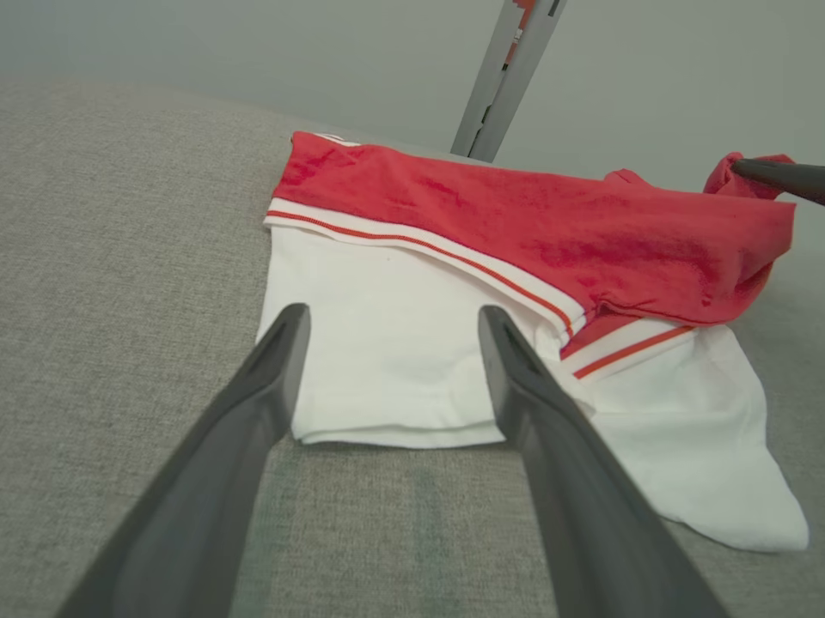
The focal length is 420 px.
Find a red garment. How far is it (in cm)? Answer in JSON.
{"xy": [650, 251], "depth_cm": 19.2}
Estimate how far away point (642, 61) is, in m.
0.589
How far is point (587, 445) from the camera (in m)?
0.067
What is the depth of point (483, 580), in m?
0.129
